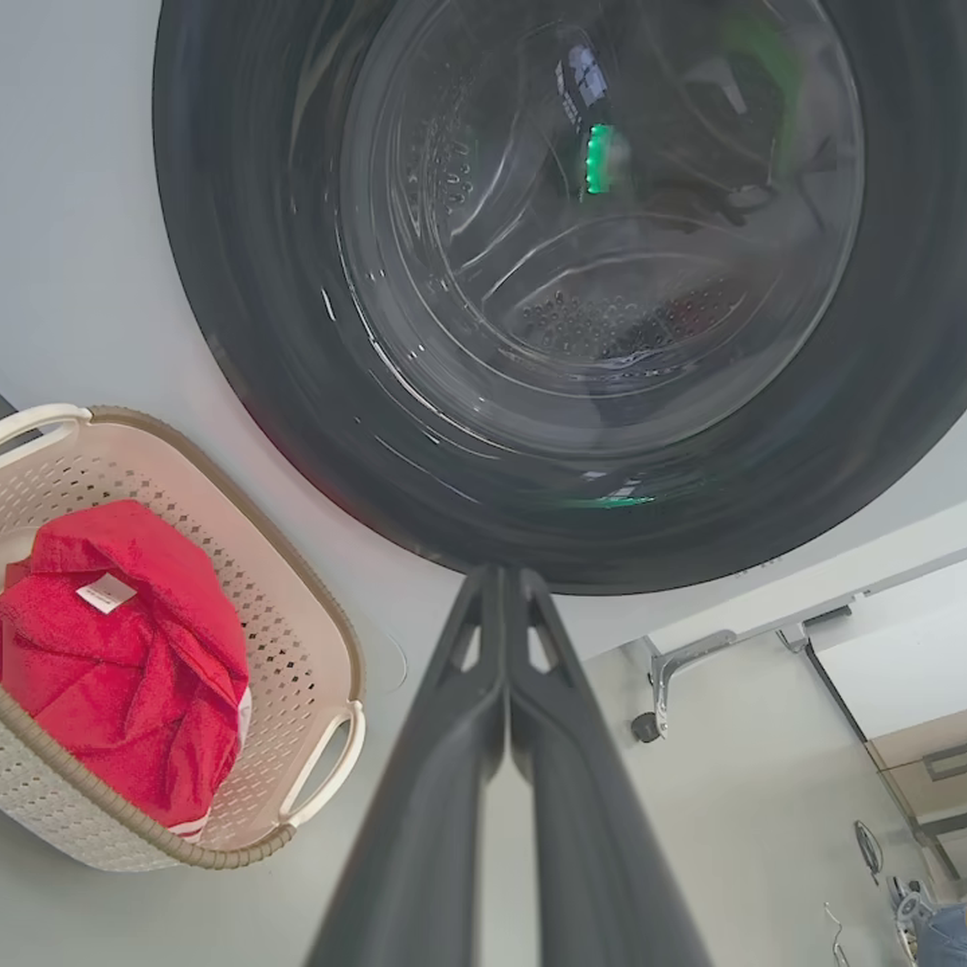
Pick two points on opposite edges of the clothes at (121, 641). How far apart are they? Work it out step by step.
True span ≈ 17.9 cm
Edge pixels: (23, 562), (241, 737)
Span in pixels = √((241 - 23)² + (737 - 562)²) = 280 px
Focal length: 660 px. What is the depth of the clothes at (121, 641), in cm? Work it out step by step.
Distance = focal length · true span / span in pixels = 660 · 17.9 / 280 = 42.2 cm
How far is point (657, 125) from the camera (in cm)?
38.5
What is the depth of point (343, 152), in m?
0.400
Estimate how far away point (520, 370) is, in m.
0.461
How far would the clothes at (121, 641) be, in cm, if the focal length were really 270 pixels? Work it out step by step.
Distance = focal length · true span / span in pixels = 270 · 17.9 / 280 = 17.3 cm
